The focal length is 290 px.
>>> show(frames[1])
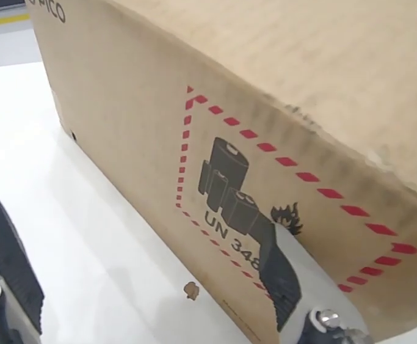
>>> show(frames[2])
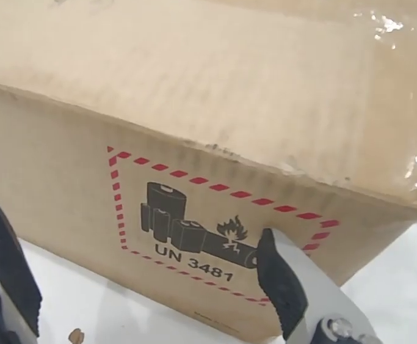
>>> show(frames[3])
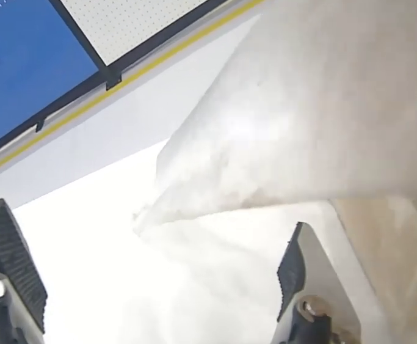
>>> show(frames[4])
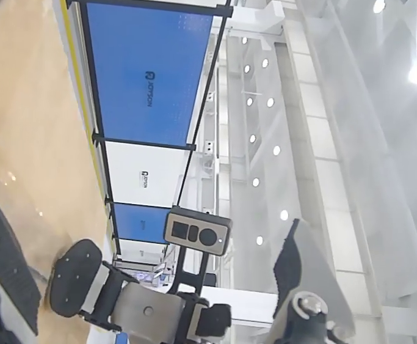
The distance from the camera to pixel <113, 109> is 290.2 cm.
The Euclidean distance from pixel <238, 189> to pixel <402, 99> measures 412.2 cm.
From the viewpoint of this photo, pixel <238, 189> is 863.8 cm away.
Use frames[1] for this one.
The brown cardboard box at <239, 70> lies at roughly 10.8 cm from the camera.
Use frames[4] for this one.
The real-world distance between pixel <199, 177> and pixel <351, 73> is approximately 411.5 cm.
